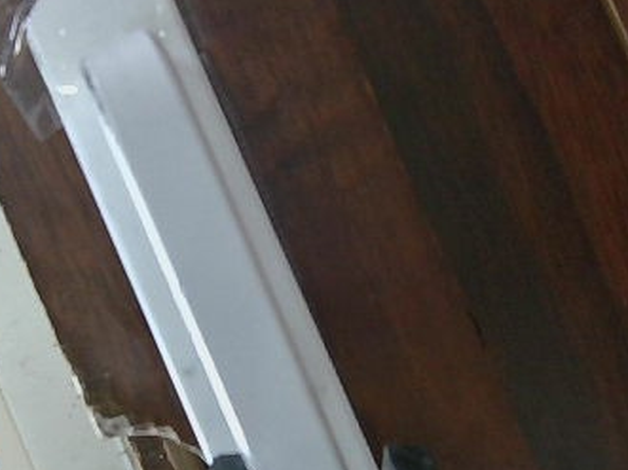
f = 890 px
> Seen from the camera, which is farther off, the point at (251,143) or the point at (562,150)?
The point at (562,150), it's more distant.
> Say whether the point at (143,91) sits closer to the lens than the point at (475,139) does. Return a boolean.
True
> Give me the depth of the point at (382,370). Answer in centimeters.
Maybe 19.3 centimetres.
> From where this photo was taken, how far away is the point at (422,0) (centimeters)?
It's roughly 28.2 centimetres from the lens.
> From the camera, how far is the point at (14,260) (centimeters)?
I'd say 26.0 centimetres.
> The point at (475,139) is how far from the point at (251,143) (centimeters)?
I get 11.2 centimetres.
